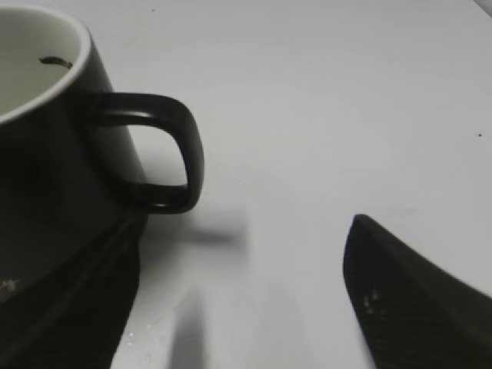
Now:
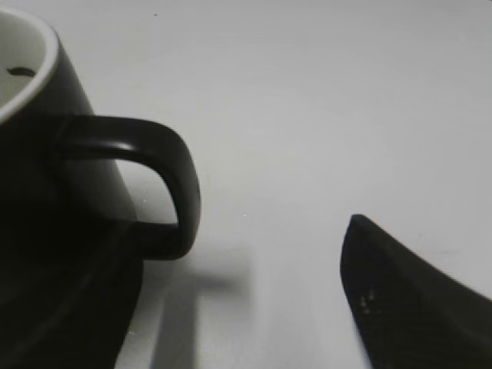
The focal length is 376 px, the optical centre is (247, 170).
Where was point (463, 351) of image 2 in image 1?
on the gripper
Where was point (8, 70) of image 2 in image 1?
[40, 59]
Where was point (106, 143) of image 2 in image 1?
[132, 113]
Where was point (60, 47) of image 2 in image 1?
[91, 39]
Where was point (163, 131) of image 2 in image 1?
[175, 104]
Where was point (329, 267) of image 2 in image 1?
[311, 223]
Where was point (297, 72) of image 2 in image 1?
[284, 62]
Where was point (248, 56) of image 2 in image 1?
[241, 48]
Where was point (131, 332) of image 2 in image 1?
[148, 275]
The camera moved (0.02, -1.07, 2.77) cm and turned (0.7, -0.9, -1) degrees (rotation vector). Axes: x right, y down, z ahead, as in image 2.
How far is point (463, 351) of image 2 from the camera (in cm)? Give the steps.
Match in image 1: it moves with the camera, so can't triangulate
Estimated depth ~ 6.2 cm
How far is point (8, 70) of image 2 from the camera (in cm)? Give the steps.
Match in image 1: (40, 59)
Lens distortion: small
Corrected for the turn = (40, 59) rotated by (-0.7, 0.9, 1) degrees = (50, 61)
Disparity in x = 50 - 8 = 42 px
Pixels from centre = 50 - 247 = -197 px
Depth = (focal length * move right - pixels from centre * move ahead) / disparity = (376 * 0.02 - (-197) * 2.77) / 42 = (7.52 - (-545.69)) / 42 = 553.21 / 42 = 13.2 cm
